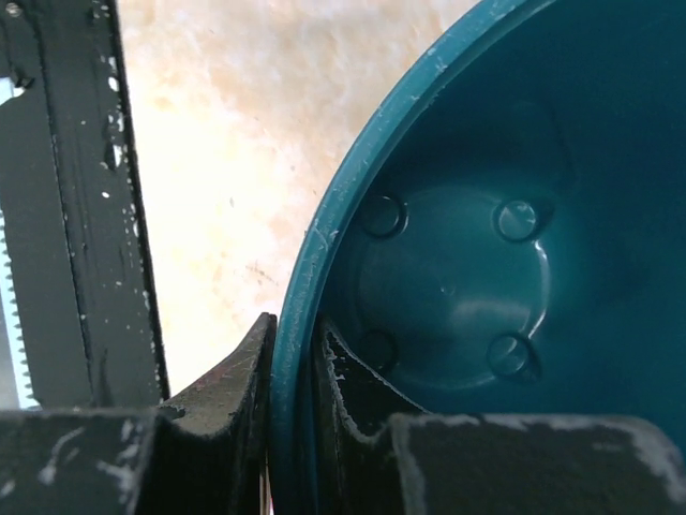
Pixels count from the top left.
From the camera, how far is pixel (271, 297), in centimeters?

About 40.9 centimeters.

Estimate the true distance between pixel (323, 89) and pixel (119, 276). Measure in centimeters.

About 24.2 centimeters.

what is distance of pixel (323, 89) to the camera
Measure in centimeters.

About 40.1 centimeters.

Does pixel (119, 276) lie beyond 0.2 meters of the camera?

Yes.

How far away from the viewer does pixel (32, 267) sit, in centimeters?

About 38.2 centimeters.

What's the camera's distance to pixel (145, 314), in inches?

About 15.7 inches.

